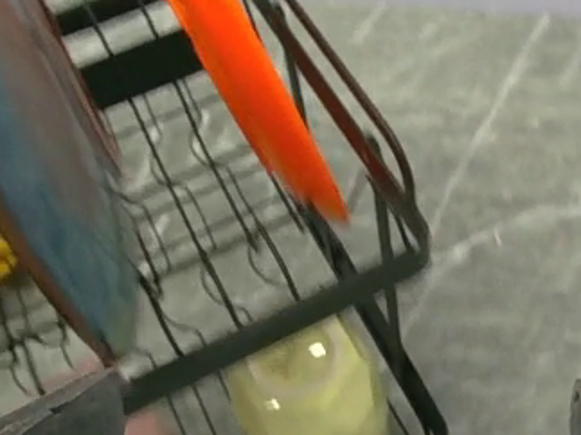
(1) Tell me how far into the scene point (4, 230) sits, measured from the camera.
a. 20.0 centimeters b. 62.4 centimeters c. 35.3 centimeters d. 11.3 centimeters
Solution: a
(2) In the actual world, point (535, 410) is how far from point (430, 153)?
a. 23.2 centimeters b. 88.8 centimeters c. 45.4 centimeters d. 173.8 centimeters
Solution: a
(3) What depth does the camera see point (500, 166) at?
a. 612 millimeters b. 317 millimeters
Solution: a
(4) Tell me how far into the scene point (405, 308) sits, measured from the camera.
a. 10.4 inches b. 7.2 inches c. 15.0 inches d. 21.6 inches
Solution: d
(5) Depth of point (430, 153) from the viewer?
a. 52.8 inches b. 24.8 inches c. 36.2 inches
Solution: b
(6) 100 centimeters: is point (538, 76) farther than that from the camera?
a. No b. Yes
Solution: a
